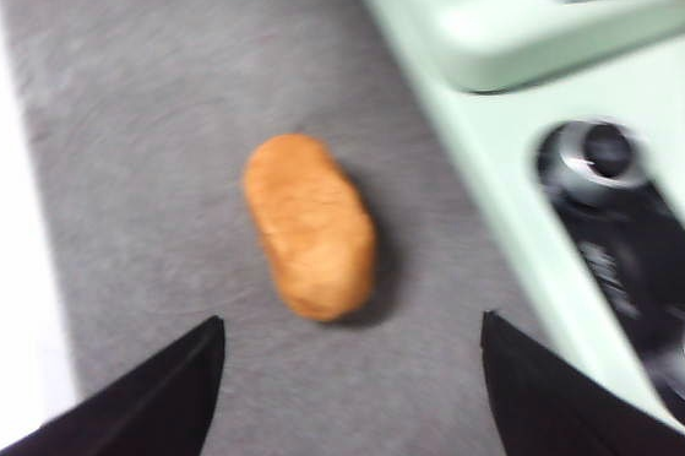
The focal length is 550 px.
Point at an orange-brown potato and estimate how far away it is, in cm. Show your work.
Pixel: (315, 229)
Endpoints: (283, 135), (343, 313)
Size in pixels = √((343 − 283)² + (313 − 135)²) = 188 px
Physical size ≈ 8.9 cm
Distance from the camera = focal length × physical size ÷ size in pixels = 550 × 8.9 ÷ 188 = 26.0 cm
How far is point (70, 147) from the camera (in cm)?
31.1
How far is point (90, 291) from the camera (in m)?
0.278
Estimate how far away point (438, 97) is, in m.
0.264
